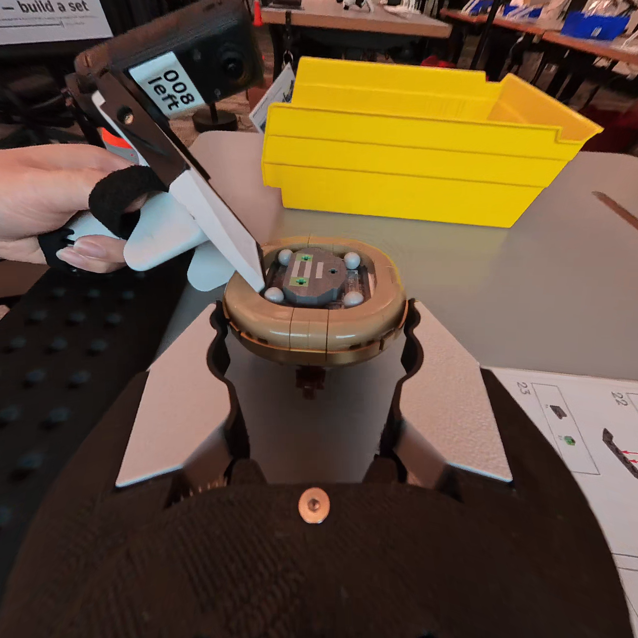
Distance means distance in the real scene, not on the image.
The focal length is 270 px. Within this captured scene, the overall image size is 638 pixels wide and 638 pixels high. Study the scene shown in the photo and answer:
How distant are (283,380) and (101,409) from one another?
0.100 meters

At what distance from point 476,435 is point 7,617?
92 mm

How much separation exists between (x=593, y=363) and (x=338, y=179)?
0.268 metres

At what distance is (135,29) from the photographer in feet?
0.521

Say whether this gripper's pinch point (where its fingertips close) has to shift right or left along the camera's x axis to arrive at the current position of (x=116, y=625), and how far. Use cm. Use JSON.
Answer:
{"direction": "left", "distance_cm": 2.7}

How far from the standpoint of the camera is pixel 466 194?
0.278 m

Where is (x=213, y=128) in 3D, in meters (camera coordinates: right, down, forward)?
(-0.877, -1.592, 2.232)

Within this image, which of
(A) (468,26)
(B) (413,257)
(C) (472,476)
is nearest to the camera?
(C) (472,476)

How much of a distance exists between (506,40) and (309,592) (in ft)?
12.723

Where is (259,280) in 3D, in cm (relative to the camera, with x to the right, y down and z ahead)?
(-2.9, -1.9, 13.1)

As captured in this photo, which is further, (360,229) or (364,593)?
(360,229)

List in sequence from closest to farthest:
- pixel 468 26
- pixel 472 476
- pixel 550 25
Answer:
pixel 472 476
pixel 550 25
pixel 468 26

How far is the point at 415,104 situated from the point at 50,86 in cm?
216.3

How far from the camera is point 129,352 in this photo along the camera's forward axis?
6.60 inches

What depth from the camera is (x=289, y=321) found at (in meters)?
0.117

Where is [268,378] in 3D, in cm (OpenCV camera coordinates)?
(-3.4, 4.0, 18.1)

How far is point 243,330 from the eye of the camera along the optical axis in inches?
4.93

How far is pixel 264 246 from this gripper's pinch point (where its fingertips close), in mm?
46

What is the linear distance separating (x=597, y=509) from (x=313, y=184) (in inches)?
12.62

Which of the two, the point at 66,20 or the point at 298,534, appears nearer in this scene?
the point at 298,534

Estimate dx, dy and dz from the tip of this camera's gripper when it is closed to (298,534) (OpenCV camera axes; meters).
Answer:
(-0.002, 0.051, -0.107)

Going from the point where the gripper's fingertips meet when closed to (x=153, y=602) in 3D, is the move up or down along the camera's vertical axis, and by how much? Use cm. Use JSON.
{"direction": "down", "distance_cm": 5.5}

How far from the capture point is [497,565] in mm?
43

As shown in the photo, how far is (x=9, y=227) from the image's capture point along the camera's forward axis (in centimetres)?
14.9

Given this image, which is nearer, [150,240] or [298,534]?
[298,534]

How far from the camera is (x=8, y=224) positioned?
5.77 inches

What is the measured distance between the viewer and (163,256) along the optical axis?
0.136 metres
